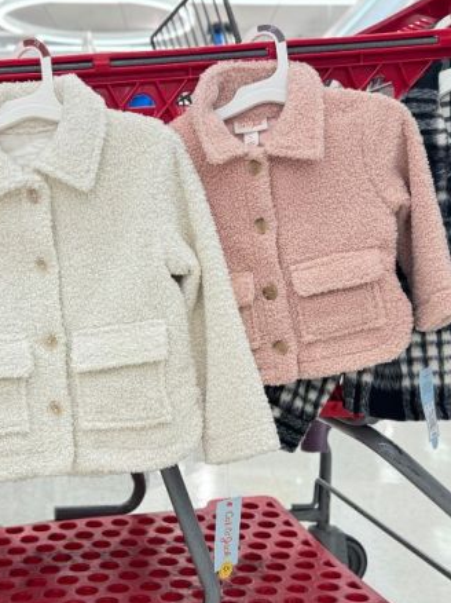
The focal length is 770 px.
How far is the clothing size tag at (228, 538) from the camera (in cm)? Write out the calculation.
Edge pixels: (229, 497), (225, 580)
Real size: about 13.7 cm
Apparent size = sqrt((229 - 225)^2 + (580 - 497)^2) = 83 px
Depth = focal length * real size / apparent size = 770 * 13.7 / 83 = 127.1 cm
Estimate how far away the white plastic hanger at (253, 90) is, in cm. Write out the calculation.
Edge pixels: (273, 25), (223, 121)
Real size: about 16.8 cm
Apparent size = sqrt((273 - 223)^2 + (121 - 25)^2) = 108 px
Depth = focal length * real size / apparent size = 770 * 16.8 / 108 = 119.8 cm
